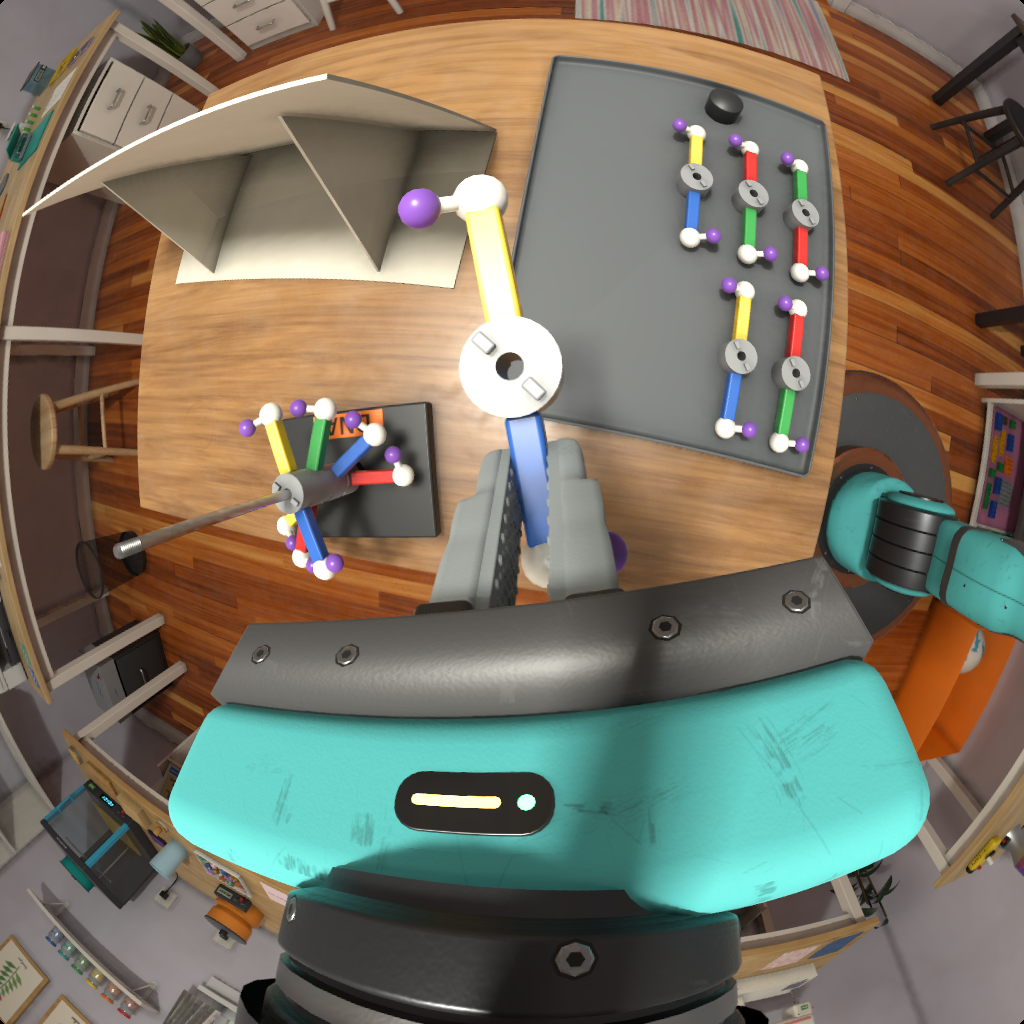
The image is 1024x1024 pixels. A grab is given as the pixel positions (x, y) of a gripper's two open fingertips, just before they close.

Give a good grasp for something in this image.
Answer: [[666, 183], [717, 191]]

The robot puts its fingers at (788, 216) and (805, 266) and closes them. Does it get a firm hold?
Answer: No

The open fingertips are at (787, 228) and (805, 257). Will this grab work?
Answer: No

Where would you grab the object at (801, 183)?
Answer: [[775, 215], [819, 226]]

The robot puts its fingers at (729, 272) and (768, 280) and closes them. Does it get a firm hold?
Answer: No

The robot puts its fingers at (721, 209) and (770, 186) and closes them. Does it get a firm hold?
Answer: Yes

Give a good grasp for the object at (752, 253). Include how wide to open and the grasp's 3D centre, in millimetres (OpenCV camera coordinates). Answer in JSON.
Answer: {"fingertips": [[722, 198], [770, 208]], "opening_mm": 53, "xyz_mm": [230, -302, 306]}

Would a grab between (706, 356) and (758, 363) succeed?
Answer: Yes

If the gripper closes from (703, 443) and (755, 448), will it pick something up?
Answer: No

